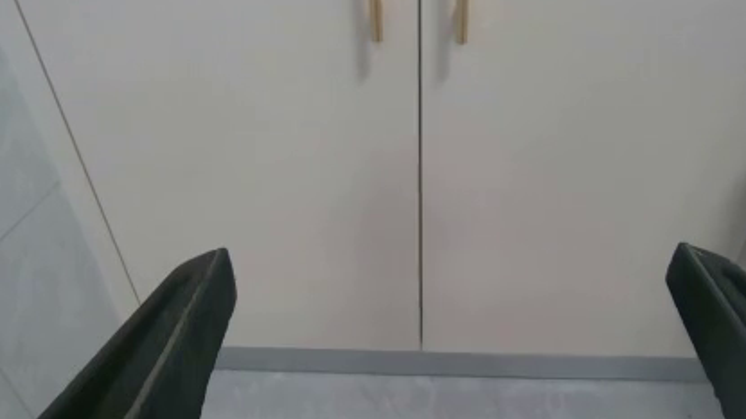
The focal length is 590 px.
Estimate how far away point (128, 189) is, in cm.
70.9
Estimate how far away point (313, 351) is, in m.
0.956
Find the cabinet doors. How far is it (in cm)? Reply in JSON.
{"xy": [288, 142], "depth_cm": 66.1}
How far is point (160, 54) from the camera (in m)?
0.601
